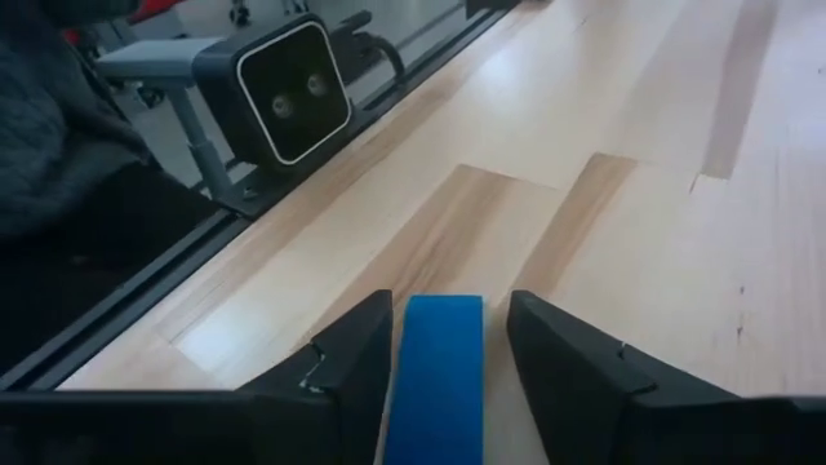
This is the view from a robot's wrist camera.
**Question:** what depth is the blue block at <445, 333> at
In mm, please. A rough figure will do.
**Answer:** 110

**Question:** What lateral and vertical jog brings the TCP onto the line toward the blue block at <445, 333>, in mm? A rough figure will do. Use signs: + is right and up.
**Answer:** (-2, -7)

